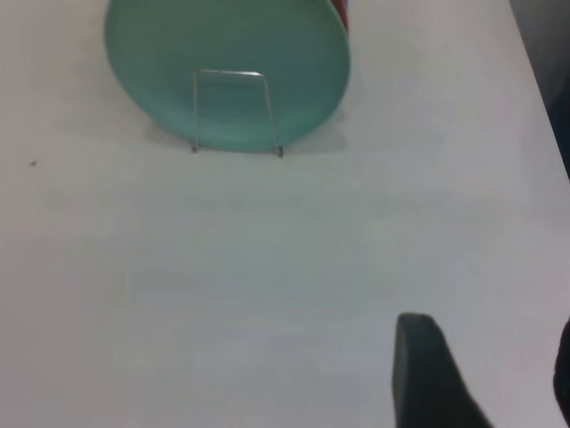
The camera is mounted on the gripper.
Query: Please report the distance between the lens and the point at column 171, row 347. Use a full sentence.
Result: From where the picture was taken, the point at column 171, row 347 is about 17 inches away.
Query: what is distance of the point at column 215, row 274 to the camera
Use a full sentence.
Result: The point at column 215, row 274 sits 18 inches from the camera.
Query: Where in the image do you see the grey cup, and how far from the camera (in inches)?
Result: I can't tell, because I don't see any grey cup.
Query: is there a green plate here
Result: Yes.
